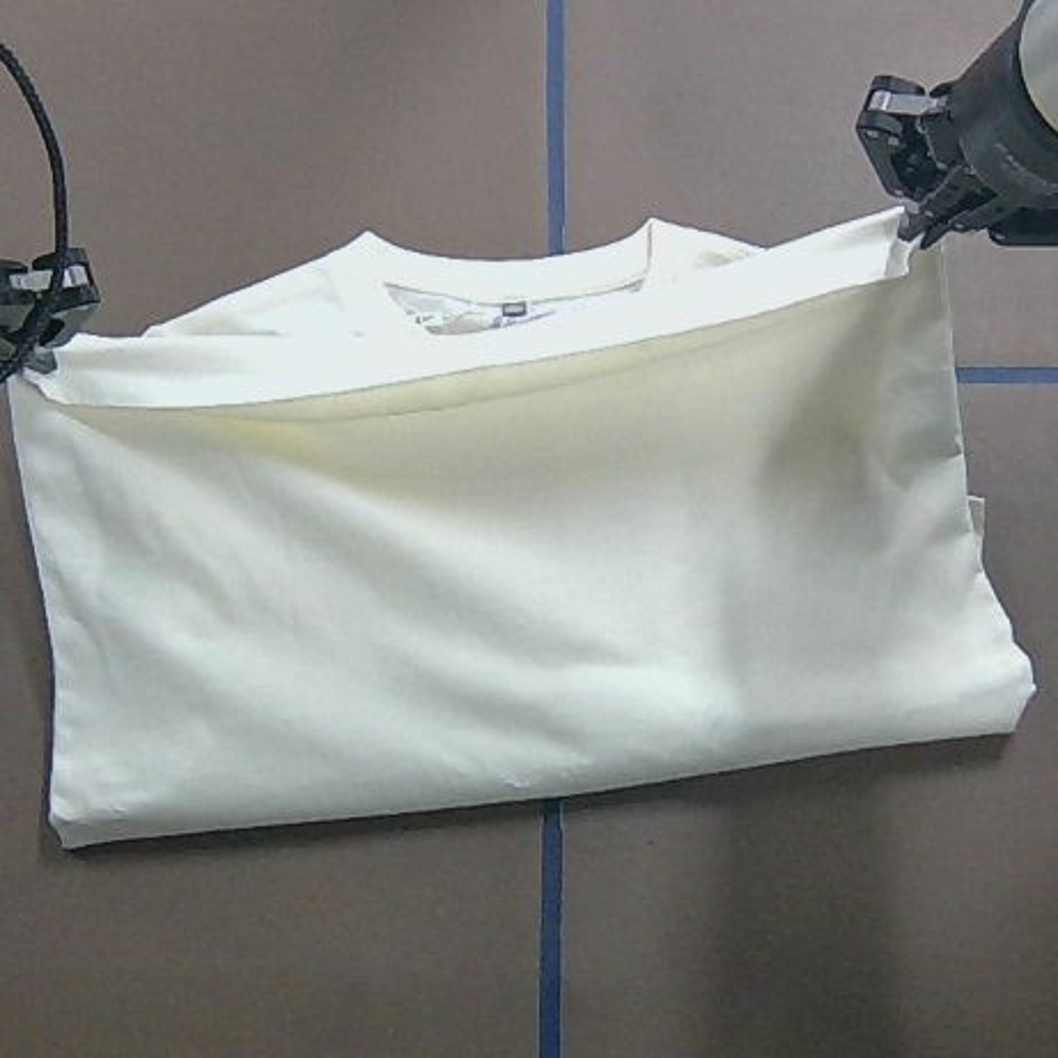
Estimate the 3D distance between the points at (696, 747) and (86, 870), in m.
0.309
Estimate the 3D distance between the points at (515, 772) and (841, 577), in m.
0.197
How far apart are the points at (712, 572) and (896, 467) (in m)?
0.113
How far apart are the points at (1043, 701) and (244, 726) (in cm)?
40.6
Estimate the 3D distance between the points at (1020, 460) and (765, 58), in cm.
29.7
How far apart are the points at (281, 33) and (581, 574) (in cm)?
40.1
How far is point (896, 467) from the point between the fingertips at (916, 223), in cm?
13.0
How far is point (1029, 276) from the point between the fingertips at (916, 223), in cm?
16.3
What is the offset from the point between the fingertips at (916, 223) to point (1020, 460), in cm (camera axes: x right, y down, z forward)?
7.6, 11.1, 9.3
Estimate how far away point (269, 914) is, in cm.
79.1
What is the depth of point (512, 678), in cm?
81.5
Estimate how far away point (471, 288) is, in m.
0.912
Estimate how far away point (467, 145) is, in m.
0.952
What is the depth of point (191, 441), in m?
0.830
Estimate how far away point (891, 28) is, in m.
0.983
